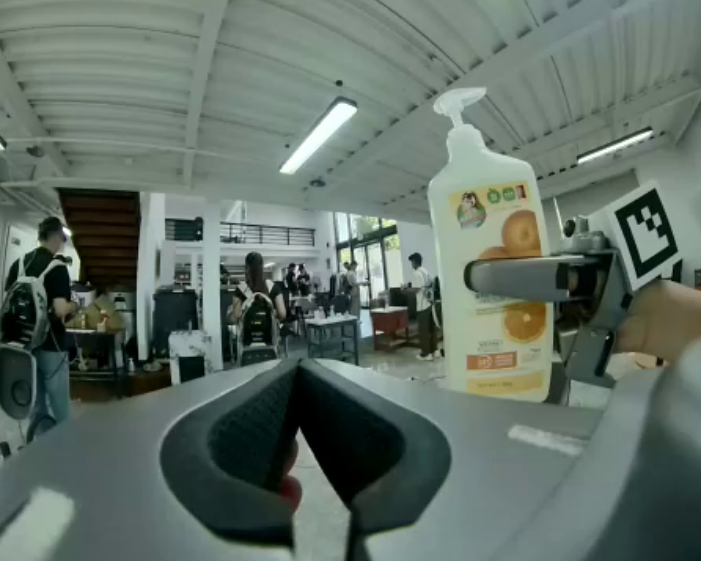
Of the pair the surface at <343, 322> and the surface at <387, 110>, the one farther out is the surface at <343, 322>.
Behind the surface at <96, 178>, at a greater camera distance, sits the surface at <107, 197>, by 1.7 feet.
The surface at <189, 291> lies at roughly 8.9 feet from the camera.
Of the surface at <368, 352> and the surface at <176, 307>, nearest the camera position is the surface at <176, 307>.
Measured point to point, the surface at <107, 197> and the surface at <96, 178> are 2.2 feet apart.
